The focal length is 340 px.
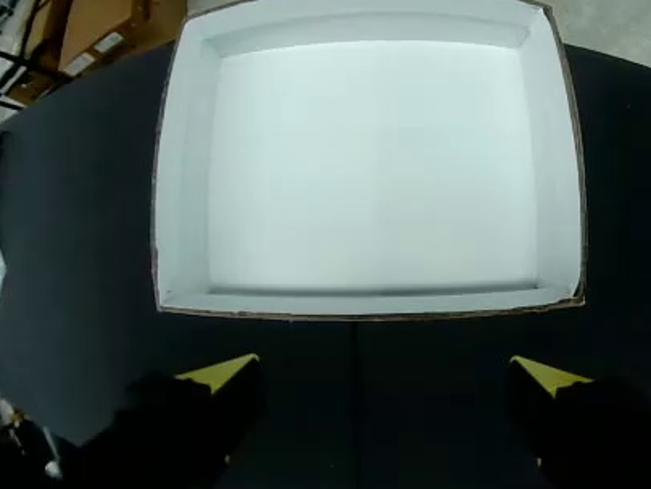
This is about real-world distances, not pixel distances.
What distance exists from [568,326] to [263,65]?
18.89 inches

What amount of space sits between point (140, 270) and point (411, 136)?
1.225 ft

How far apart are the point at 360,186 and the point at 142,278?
0.304 m

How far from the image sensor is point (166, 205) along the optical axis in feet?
0.989

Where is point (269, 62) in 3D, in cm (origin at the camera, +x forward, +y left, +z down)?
(36.7, 7.4, -21.8)

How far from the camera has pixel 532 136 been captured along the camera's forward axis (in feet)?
1.021

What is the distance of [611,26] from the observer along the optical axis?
2.871 ft

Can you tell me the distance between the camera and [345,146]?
1.160 ft

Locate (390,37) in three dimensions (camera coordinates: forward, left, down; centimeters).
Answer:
(33.7, -6.7, -23.9)

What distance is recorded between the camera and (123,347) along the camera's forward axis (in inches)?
16.34

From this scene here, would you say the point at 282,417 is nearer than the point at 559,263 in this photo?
No

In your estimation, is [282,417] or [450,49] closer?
[450,49]

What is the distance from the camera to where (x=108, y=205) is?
41.4cm

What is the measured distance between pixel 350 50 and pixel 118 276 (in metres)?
0.419

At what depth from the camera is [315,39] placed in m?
0.347

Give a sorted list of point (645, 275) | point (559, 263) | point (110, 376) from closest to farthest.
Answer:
point (559, 263), point (645, 275), point (110, 376)

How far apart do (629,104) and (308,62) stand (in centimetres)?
42.7

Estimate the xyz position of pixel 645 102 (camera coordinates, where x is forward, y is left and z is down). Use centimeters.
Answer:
(27.9, -43.1, -20.4)

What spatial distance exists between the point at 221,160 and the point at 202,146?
0.030 meters

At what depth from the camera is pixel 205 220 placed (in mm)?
378

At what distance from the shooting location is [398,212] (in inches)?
13.59

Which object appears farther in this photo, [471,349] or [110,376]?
[110,376]

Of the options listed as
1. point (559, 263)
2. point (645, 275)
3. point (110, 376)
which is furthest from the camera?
point (110, 376)
